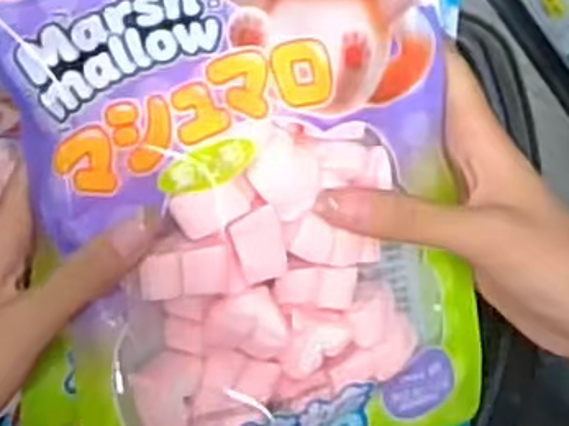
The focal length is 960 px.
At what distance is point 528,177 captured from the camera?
37.9 centimetres

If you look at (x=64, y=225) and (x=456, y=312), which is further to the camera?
(x=456, y=312)

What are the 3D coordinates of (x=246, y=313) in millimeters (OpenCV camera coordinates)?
(-15, 38, 364)

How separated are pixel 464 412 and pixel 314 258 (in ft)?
0.39

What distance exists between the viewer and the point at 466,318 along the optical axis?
0.42 metres

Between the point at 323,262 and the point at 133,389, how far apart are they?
0.09 meters

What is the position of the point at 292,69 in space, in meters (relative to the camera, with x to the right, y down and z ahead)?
(0.003, -0.051, 0.345)

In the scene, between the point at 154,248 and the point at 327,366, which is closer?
the point at 154,248

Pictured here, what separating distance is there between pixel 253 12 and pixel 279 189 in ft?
0.21

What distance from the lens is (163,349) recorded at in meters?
0.37

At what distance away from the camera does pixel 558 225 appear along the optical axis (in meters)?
0.37

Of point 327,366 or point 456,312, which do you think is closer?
point 327,366

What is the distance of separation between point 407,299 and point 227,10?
0.15 m

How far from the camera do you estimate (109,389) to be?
35.3 cm

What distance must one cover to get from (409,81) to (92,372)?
0.16m

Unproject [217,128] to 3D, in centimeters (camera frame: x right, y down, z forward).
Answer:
(-2.4, -2.9, 33.5)

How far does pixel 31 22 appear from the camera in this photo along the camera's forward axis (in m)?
0.32

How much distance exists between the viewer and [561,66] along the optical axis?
93.7 centimetres

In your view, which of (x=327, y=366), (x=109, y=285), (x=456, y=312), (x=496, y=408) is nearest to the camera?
(x=109, y=285)

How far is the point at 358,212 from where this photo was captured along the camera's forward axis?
36.1 centimetres

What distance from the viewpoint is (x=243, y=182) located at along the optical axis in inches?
13.66

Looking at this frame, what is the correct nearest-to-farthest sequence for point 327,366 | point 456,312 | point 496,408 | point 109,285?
point 109,285 < point 327,366 < point 456,312 < point 496,408

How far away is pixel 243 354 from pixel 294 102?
3.89 inches
